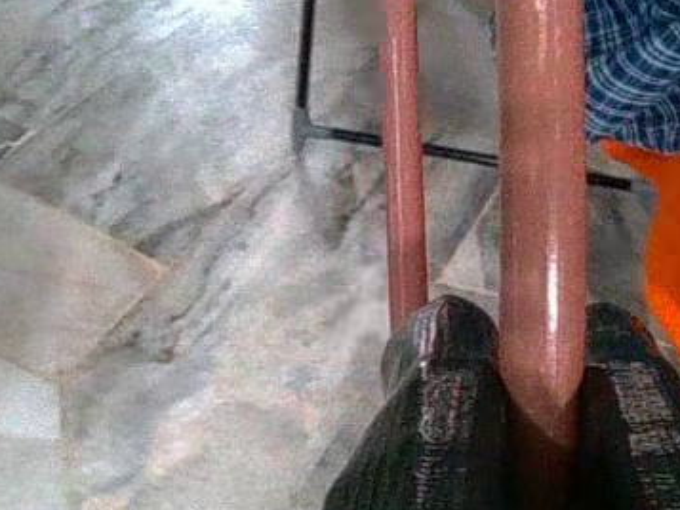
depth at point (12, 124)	114.6 cm
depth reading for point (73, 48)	125.8 cm
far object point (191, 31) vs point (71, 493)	point (191, 31)
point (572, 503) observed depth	7.1 cm
